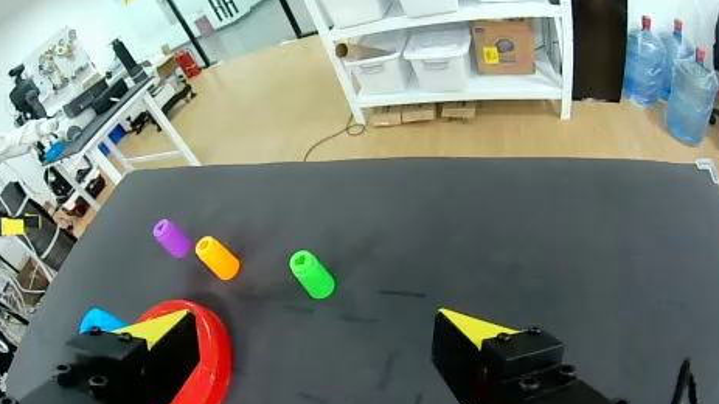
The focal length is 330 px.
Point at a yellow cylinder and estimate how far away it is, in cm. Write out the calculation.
Location: (218, 258)
Edges: (199, 239), (235, 274)
Size in the image = sqrt((235 - 199)^2 + (274 - 239)^2) = 50 px
True size: about 6.0 cm
Depth = focal length * true size / size in the image = 330 * 6.0 / 50 = 39.6 cm
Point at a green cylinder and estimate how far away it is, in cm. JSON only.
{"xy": [308, 269], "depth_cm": 29.3}
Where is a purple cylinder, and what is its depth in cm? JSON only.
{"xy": [166, 233], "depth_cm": 42.0}
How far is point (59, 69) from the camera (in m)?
2.943
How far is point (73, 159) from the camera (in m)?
1.333
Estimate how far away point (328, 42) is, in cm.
143.1
